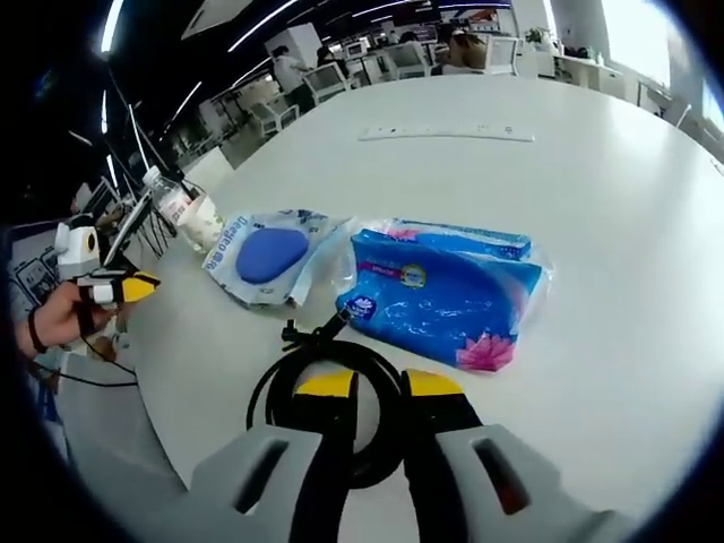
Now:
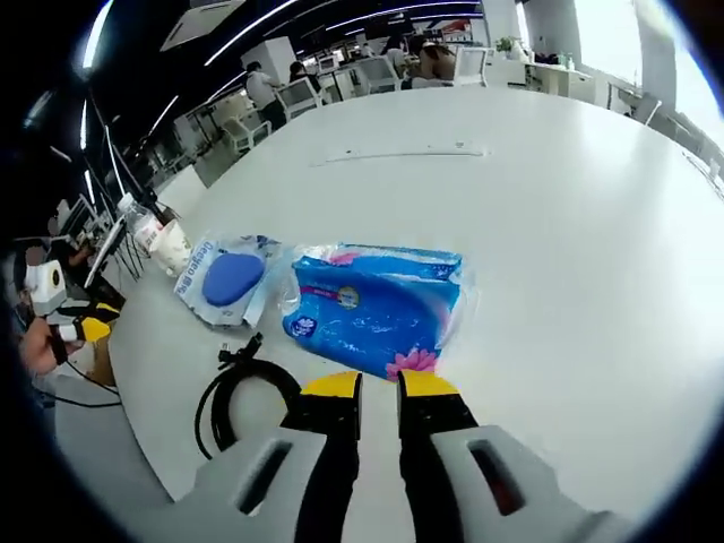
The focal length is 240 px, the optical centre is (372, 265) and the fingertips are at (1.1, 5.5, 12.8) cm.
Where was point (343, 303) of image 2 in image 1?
[407, 283]
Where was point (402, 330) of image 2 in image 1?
[473, 314]
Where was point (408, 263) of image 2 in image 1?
[475, 243]
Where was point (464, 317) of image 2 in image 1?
[540, 302]
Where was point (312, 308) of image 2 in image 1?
[372, 287]
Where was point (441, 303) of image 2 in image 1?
[518, 286]
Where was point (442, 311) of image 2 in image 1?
[519, 294]
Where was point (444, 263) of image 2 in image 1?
[510, 245]
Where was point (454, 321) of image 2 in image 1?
[533, 305]
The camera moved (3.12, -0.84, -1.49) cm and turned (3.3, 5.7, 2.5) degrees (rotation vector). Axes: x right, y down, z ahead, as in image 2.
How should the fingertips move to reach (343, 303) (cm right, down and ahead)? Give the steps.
Match in image 1: (407, 283)
Lens distortion: small
Without the rotation = (407, 283) rotated by (-3.3, -5.7, -2.5) degrees = (384, 296)
Parallax in x = 384 - 343 = 41 px
Pixels from centre = 384 - 372 = 12 px
Depth = (focal length * move right - pixels from centre * move ahead) / parallax = (240 * 3.12 - 12 * (-1.49)) / 41 = (748.8 - (-17.88)) / 41 = 766.68 / 41 = 18.7 cm
Right of the camera = (x - centre x) * depth / focal length = (343 - 372) * 18.7 / 240 = -2.3 cm
Down from the camera = (y - centre y) * depth / focal length = (303 - 265) * 18.7 / 240 = 3.0 cm
Offset = (right, down, depth) - fingertips = (-2.3, 3.0, 18.7) - (1.1, 5.5, 12.8) = (-3.4, -2.5, 5.9) cm
Would the fingertips close on that exact spot? no
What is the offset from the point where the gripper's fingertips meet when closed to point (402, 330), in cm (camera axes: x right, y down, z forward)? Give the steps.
Match in image 1: (473, 314)
Lens distortion: too large to triangulate
Depth by eye: about 16.0 cm
Right of the camera: about 2.0 cm
Down from the camera: about 4.5 cm
Offset = (right, down, depth) - fingertips = (2.0, 4.5, 16.0) - (1.1, 5.5, 12.8) = (0.9, -1.0, 3.2) cm
Would the fingertips close on that exact spot? no
